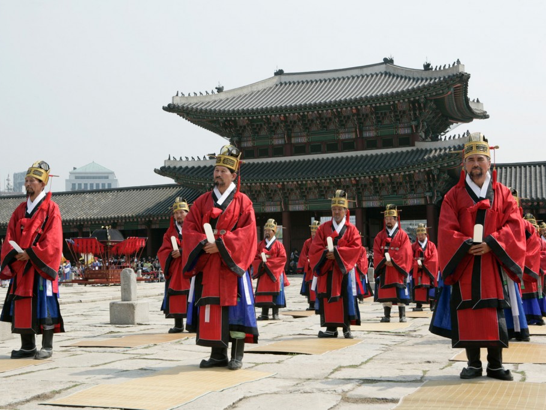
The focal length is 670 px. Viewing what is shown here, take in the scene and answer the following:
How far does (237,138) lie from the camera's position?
32.4 m

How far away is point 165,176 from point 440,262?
26618mm

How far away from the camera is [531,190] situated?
28317 mm

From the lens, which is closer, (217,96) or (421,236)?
(421,236)

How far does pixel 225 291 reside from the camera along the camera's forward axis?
20.8 feet

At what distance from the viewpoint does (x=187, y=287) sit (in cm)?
995

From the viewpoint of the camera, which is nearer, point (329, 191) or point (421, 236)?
point (421, 236)

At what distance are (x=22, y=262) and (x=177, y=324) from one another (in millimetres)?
3179

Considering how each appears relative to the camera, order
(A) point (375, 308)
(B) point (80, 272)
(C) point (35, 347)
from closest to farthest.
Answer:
1. (C) point (35, 347)
2. (A) point (375, 308)
3. (B) point (80, 272)

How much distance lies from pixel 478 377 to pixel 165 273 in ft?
18.4

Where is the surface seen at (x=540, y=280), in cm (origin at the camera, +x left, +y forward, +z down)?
(-441, 1106, 125)

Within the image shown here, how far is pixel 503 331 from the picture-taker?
5776 mm

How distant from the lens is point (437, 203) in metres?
28.6

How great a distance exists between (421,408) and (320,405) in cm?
72

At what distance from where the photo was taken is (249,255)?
6.54 m

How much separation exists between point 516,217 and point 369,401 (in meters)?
2.23

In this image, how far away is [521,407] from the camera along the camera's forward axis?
466cm

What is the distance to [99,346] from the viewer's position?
818 centimetres

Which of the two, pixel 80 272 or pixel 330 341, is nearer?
pixel 330 341

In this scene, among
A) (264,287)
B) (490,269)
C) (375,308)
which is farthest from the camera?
(375,308)

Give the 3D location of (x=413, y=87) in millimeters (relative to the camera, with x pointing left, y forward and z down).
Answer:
(-5850, 27907, -4901)

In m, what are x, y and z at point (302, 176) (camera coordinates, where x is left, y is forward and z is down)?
(-1.27, 28.80, -1.22)

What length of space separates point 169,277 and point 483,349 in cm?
488
